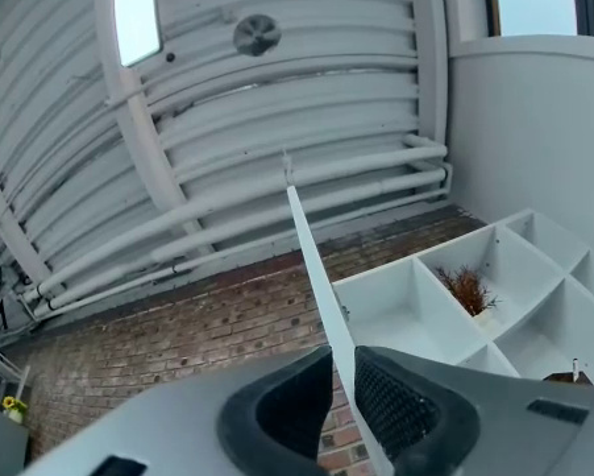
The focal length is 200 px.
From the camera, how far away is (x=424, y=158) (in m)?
0.982

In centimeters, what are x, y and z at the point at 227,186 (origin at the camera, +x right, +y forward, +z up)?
(-49.2, 139.2, 35.6)

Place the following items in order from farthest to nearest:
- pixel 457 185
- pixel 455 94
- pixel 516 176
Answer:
pixel 457 185
pixel 455 94
pixel 516 176

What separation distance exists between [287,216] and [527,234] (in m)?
1.215

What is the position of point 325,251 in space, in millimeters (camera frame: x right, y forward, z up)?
(171, 1182, -78)

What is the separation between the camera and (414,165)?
130.1 centimetres

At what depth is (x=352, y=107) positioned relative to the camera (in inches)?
46.62

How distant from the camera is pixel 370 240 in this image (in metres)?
1.149

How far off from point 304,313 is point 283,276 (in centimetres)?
28.9

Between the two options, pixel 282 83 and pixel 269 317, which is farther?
pixel 282 83

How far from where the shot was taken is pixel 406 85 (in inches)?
43.23

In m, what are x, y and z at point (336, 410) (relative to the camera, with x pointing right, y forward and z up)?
(0.096, 0.488, -0.535)

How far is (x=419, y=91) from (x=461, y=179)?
726 mm

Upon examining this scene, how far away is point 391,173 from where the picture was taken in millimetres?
1388

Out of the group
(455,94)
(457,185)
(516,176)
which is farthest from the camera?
(457,185)

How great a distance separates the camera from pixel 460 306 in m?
0.355

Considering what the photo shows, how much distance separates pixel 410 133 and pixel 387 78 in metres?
0.453

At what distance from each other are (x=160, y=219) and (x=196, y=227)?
0.372 meters

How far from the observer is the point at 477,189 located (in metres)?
0.976

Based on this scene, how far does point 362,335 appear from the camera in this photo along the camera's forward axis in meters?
0.614

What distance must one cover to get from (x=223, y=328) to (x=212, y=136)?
111.8 centimetres

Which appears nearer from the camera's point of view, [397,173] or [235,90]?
[235,90]

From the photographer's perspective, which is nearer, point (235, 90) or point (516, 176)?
point (516, 176)
